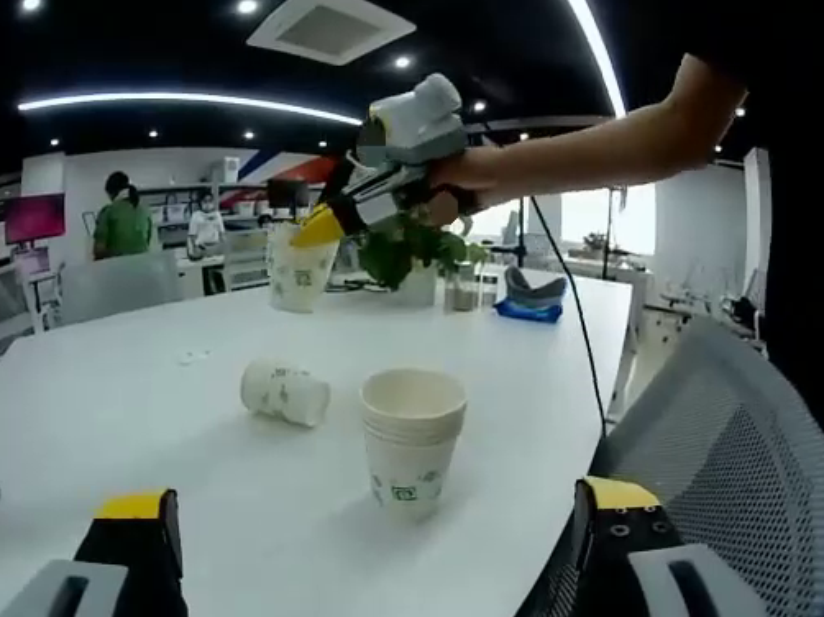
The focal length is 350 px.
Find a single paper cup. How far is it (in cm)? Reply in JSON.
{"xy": [288, 393], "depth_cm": 35.7}
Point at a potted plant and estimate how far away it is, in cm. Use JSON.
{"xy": [412, 246], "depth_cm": 86.0}
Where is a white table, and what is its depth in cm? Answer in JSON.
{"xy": [169, 427], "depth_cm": 34.7}
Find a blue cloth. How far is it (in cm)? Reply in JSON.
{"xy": [526, 309], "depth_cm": 80.7}
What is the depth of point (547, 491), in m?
0.25
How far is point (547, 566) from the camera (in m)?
0.18
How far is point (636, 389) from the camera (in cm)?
200.9
